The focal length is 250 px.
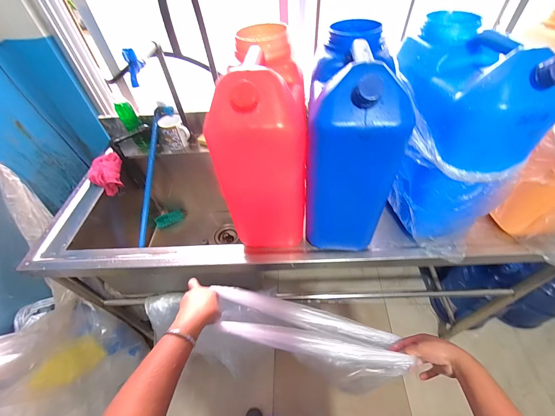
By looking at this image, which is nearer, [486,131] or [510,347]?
[486,131]

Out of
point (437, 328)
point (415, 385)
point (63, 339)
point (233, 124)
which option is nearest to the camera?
point (233, 124)

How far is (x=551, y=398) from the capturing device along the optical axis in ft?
3.587

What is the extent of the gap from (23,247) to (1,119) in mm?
418

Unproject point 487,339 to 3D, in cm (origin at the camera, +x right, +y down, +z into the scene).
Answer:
(104.2, 65.6, 126.5)

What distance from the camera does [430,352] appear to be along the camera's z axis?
1.540ft

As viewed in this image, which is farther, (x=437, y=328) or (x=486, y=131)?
(x=437, y=328)

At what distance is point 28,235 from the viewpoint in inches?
32.13

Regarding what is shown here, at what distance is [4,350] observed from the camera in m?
0.656

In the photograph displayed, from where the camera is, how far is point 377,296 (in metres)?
1.419

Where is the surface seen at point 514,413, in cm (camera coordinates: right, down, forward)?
(33.0, 28.6, 35.4)

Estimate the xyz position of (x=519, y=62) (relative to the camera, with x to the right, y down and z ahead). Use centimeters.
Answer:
(36.6, -22.0, 38.5)

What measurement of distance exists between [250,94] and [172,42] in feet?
1.125

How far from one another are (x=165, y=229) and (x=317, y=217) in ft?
2.957

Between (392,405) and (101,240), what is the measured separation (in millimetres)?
1369

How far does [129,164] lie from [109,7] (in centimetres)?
54.1

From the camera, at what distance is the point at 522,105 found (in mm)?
389

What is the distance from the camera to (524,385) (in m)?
1.145

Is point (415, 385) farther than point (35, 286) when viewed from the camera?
Yes

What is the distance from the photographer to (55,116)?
97.1 centimetres

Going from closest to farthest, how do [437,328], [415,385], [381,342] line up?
[381,342] → [415,385] → [437,328]

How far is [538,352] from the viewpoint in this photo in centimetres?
118.5

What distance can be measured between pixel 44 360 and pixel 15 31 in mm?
1104
